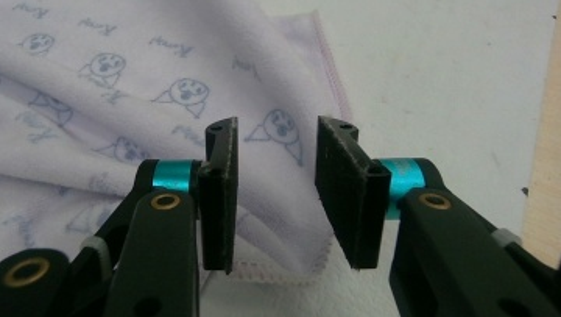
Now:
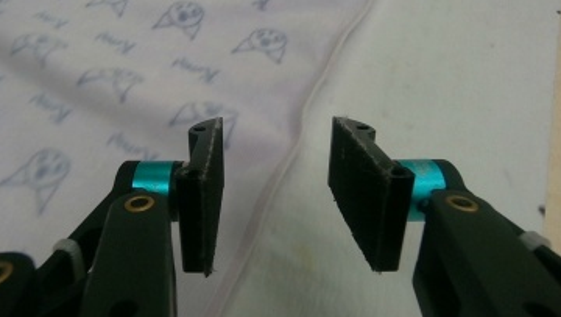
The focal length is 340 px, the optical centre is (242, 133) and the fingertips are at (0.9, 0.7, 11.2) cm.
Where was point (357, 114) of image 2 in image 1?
[359, 100]
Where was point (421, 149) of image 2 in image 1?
[416, 132]
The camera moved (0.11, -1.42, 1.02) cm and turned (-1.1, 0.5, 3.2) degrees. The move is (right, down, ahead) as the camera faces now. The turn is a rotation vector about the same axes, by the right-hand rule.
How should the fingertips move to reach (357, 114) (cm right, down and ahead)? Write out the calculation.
Match in image 1: (359, 100)
Lens distortion: small
Corrected for the turn = (359, 100) rotated by (1.1, -0.5, -3.2) degrees = (354, 87)
Parallax in y = 87 - 114 = -27 px
Pixels from centre = 87 - 133 = -46 px
Depth = (focal length * move down - pixels from centre * move ahead) / parallax = (340 * (-1.42) - (-46) * 1.02) / (-27) = (-482.8 - (-46.92)) / (-27) = -435.88 / (-27) = 16.1 cm
Right of the camera = (x - centre x) * depth / focal length = (357 - 242) * 16.1 / 340 = 5.4 cm
Down from the camera = (y - centre y) * depth / focal length = (114 - 133) * 16.1 / 340 = -0.9 cm
From the fingertips = (right, down, depth) - fingertips = (5.4, -0.9, 16.1) - (0.9, 0.7, 11.2) = (4.5, -1.6, 4.9) cm
If I closed now, would that point be between the fingertips? no
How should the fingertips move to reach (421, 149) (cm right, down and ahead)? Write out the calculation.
Match in image 1: (416, 132)
Lens distortion: small
Corrected for the turn = (416, 132) rotated by (1.1, -0.5, -3.2) degrees = (412, 116)
Parallax in y = 116 - 149 = -33 px
Pixels from centre = 116 - 133 = -17 px
Depth = (focal length * move down - pixels from centre * move ahead) / parallax = (340 * (-1.42) - (-17) * 1.02) / (-33) = (-482.8 - (-17.34)) / (-33) = -465.46 / (-33) = 14.1 cm
Right of the camera = (x - centre x) * depth / focal length = (421 - 242) * 14.1 / 340 = 7.4 cm
Down from the camera = (y - centre y) * depth / focal length = (149 - 133) * 14.1 / 340 = 0.7 cm
From the fingertips = (right, down, depth) - fingertips = (7.4, 0.7, 14.1) - (0.9, 0.7, 11.2) = (6.5, 0.0, 2.9) cm
If I closed now, would that point be between the fingertips? no
